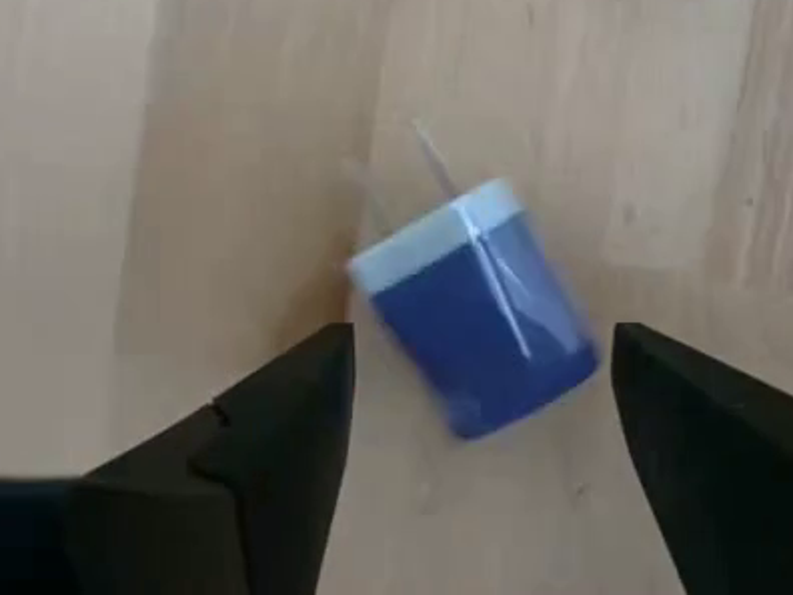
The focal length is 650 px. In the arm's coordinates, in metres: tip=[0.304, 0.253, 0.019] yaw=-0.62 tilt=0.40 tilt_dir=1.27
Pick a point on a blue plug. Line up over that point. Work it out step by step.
Blue plug: at (477, 305)
Spot straight below the gripper: (481, 348)
Error right in the picture ~ 0.000 m
Error up in the picture ~ 0.009 m
Picture right, in the arm's axes = (cos(yaw), sin(yaw)) = (cos(-0.62), sin(-0.62)) = (0.814, -0.581)
Picture up, in the arm's axes = (-sin(yaw), cos(yaw)) = (0.581, 0.814)
Move = error right * picture right + error up * picture up = 0.000 * (0.814, -0.581) + 0.009 * (0.581, 0.814) = (0.005, 0.007) m
Target = tip + move = (0.304, 0.253) + (0.005, 0.007) = (0.309, 0.260) m
Length of the move = sqrt(0.005**2 + 0.007**2) = 0.009 m
Lined up already (within 0.02 m)? 0.009 < 0.02, so yes
